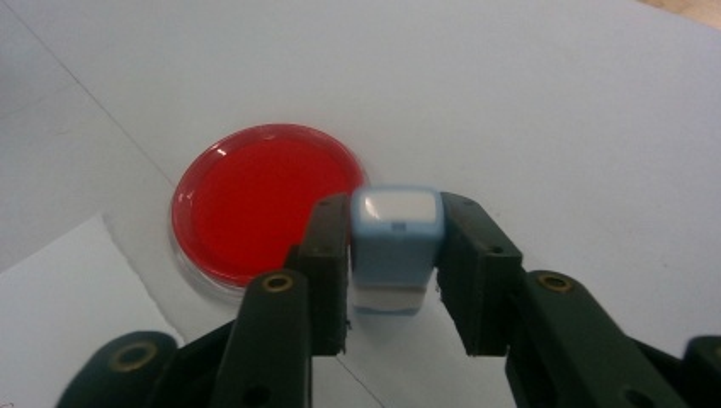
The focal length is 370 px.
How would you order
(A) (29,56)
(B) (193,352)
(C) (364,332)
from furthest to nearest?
(A) (29,56) → (C) (364,332) → (B) (193,352)

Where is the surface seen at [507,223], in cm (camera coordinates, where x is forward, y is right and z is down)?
(15.4, 6.1, 0.8)

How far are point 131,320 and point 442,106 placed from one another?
6.63 inches

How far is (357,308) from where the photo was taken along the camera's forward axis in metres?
0.135

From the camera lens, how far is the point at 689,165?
0.556 feet

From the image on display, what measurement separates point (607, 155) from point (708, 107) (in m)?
0.070

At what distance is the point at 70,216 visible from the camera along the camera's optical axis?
0.159 metres

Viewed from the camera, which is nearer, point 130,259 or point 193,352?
point 193,352

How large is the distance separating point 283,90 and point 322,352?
0.160 m

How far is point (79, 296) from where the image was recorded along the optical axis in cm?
13.9

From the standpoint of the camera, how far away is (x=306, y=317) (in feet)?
0.200

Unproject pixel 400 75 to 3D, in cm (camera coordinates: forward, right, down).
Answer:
(20.7, 2.3, -7.2)

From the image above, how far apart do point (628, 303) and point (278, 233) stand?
0.431ft

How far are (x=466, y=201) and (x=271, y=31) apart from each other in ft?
0.637

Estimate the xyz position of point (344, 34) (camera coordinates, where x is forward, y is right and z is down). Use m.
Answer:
(0.230, -0.010, -0.105)

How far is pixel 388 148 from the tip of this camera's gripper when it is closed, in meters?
0.073

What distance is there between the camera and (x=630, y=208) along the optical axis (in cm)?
15.7

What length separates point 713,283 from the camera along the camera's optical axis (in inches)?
5.45

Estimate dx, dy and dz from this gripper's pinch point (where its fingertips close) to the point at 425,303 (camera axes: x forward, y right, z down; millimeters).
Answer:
(23, 15, 30)

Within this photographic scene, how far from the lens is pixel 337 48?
0.223 m

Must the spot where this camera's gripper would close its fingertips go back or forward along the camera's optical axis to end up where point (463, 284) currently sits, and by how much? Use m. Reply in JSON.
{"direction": "back", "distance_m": 0.034}

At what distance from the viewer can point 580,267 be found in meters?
0.142

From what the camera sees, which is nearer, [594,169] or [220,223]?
[220,223]

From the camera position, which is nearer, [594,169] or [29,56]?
[594,169]

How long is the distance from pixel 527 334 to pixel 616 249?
108 millimetres

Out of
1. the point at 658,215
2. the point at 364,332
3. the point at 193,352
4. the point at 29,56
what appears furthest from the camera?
the point at 29,56

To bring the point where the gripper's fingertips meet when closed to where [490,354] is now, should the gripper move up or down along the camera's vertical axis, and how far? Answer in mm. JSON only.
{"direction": "down", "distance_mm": 25}
